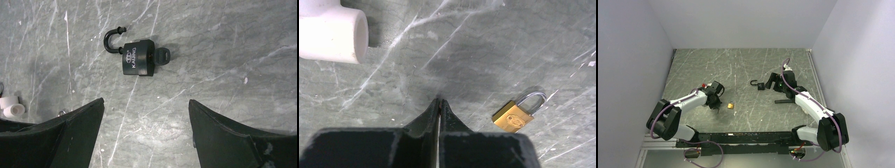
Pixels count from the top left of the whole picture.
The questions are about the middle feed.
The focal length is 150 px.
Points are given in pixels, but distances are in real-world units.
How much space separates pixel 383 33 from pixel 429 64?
0.140ft

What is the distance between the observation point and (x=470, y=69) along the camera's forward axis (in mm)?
137

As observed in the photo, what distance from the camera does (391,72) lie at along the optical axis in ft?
0.430

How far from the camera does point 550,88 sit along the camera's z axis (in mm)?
160

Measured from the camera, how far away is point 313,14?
0.075m

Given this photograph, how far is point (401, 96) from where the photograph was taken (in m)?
0.146

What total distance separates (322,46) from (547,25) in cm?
15.8

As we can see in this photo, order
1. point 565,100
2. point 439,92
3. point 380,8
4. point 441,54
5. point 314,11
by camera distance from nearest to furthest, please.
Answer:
point 314,11 → point 380,8 → point 441,54 → point 439,92 → point 565,100

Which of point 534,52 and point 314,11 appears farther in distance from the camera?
point 534,52

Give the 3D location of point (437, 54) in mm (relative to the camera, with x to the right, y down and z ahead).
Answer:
(-9, -25, 126)

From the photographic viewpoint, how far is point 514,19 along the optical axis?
0.117m

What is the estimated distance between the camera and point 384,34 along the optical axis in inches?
4.47

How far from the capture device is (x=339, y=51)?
0.274ft

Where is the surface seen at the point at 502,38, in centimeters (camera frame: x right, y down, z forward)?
(4.6, -3.8, 12.4)

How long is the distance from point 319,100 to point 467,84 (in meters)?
0.140

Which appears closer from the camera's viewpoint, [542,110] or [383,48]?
[383,48]

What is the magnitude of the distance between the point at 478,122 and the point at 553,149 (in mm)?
144
